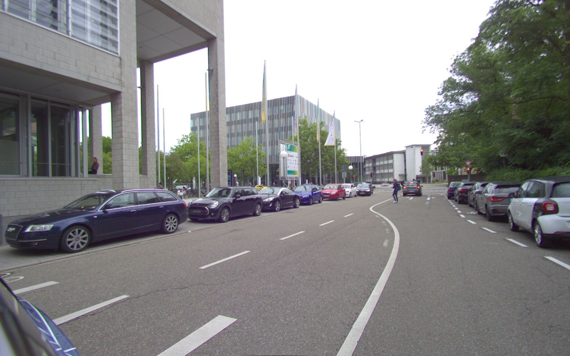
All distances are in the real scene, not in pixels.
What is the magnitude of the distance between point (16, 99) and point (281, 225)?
1034 cm

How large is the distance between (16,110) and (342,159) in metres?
42.2

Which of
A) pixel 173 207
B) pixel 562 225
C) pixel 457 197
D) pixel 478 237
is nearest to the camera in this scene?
pixel 562 225

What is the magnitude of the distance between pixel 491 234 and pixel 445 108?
2828cm

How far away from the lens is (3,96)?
10052 millimetres

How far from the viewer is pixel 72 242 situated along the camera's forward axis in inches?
276

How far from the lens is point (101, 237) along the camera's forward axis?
24.9ft

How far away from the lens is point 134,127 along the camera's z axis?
11073 millimetres

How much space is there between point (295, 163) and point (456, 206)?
1470cm

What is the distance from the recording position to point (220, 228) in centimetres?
1110

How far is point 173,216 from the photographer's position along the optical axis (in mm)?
9801

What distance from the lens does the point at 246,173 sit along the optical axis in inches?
2141

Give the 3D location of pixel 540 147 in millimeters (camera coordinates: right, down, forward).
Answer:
(13991, -1557, 15949)

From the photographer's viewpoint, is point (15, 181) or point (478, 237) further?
point (15, 181)

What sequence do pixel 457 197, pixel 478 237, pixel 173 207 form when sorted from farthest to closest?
pixel 457 197 → pixel 173 207 → pixel 478 237

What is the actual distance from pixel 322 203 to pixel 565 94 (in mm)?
18028

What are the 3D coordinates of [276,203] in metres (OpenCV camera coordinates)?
(-0.24, 1.47, 16.62)

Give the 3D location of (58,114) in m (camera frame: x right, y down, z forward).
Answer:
(-9.81, -2.70, 13.08)

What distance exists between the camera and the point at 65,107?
38.6ft

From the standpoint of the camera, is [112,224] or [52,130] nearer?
[112,224]

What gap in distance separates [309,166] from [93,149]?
3330cm

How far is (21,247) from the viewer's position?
6550 mm

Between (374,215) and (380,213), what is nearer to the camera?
(374,215)
